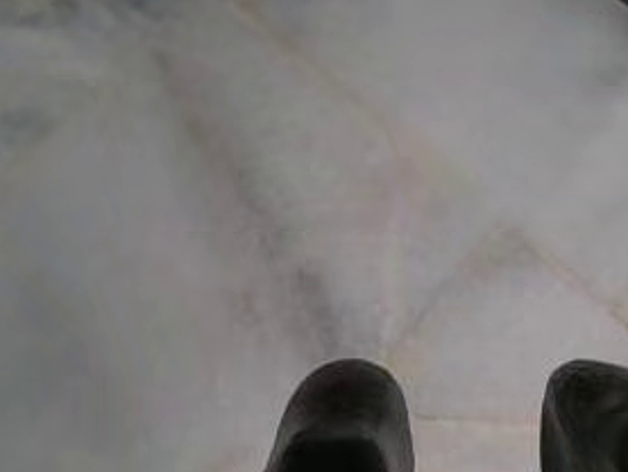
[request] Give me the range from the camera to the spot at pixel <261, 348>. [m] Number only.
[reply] 0.676
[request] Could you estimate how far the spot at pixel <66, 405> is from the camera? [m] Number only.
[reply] 0.669
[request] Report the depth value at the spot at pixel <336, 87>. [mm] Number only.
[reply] 727
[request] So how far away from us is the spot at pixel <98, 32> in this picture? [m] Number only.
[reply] 0.741
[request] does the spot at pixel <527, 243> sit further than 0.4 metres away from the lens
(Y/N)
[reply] Y
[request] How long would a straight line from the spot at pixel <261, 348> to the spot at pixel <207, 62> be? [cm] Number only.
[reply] 22.8
